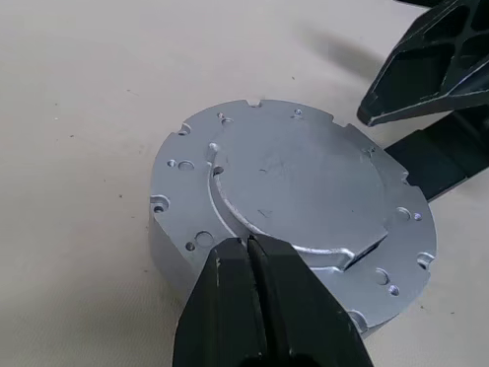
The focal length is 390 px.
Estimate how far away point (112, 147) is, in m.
0.15
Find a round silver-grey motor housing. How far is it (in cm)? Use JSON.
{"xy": [271, 168], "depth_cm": 12.2}
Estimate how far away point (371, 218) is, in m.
0.11
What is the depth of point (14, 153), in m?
0.14
